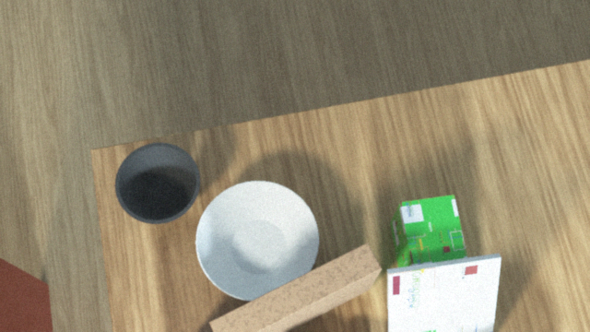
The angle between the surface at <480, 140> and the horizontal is 0°.
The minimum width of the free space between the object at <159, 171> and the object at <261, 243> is 17mm.
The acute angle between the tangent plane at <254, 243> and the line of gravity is 90°.
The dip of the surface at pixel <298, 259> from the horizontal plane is 46°.
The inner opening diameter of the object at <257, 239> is 153mm.
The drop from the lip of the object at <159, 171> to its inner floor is 55mm.
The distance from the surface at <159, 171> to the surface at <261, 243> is 171mm.
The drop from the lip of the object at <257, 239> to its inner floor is 44mm.
